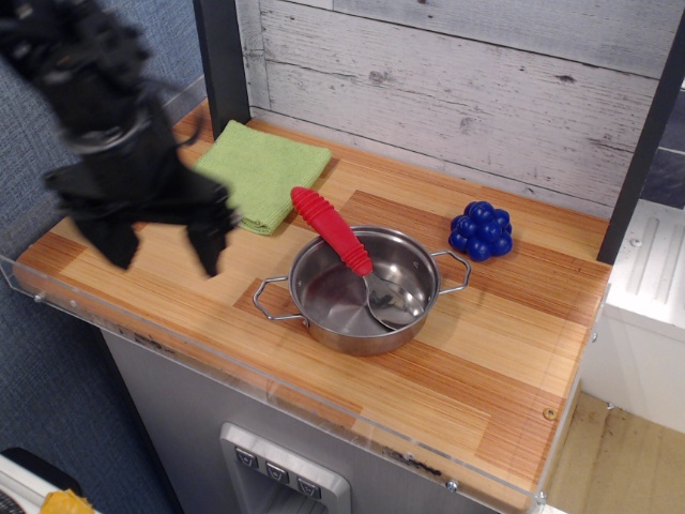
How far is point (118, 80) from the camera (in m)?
0.278
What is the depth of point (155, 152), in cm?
33.2
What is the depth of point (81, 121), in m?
0.290
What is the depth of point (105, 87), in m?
0.281
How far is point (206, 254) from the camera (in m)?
0.359
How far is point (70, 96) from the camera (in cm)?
27.8
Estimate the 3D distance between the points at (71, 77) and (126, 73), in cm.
2.5
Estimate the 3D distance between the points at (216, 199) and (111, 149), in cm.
5.7
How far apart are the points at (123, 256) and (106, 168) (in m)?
0.088
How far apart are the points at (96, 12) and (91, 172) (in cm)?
8.7
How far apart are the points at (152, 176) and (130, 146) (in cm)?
2.7
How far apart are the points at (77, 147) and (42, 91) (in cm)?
2.9
